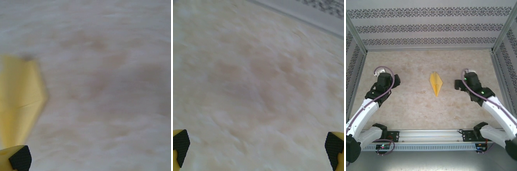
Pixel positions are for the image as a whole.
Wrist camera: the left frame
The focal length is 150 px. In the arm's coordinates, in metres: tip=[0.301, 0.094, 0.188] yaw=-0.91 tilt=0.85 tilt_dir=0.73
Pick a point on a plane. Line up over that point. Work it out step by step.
Plane: at (15, 103)
Where the gripper would land: (111, 157)
Offset right in the picture ≈ -0.183 m
Offset up in the picture ≈ 0.098 m
Picture right, in the arm's axes = (cos(yaw), sin(yaw)) = (cos(-0.91), sin(-0.91)) = (0.614, -0.790)
Picture up, in the arm's axes = (-sin(yaw), cos(yaw)) = (0.790, 0.614)
Move = offset right × picture right + offset up × picture up = -0.183 × (0.614, -0.790) + 0.098 × (0.790, 0.614) = (-0.035, 0.205) m
Target = tip + move = (0.301, 0.094) + (-0.035, 0.205) = (0.266, 0.299) m
Length of the move = √((-0.035)² + 0.205²) = 0.208 m
Lined up before the move (within 0.02 m)? 0.208 ≥ 0.02, so no
